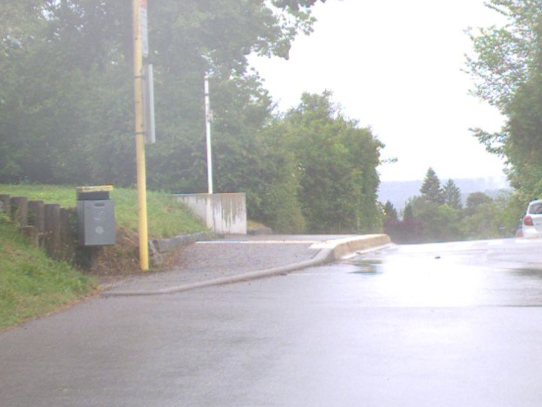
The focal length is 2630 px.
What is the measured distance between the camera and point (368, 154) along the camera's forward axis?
67244mm

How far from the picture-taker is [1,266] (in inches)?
826

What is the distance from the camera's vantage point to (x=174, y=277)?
23980mm

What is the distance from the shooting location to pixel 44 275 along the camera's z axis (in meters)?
21.6

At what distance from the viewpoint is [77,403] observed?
45.4ft

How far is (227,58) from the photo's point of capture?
47.8m

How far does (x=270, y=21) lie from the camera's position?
148ft

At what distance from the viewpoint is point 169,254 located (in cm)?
2837
